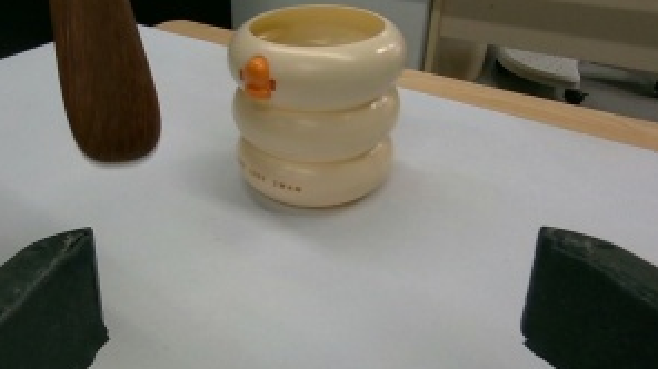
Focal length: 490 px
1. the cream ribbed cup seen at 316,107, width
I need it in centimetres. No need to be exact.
Approximately 10 cm
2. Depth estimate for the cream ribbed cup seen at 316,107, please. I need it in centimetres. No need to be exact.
Approximately 26 cm
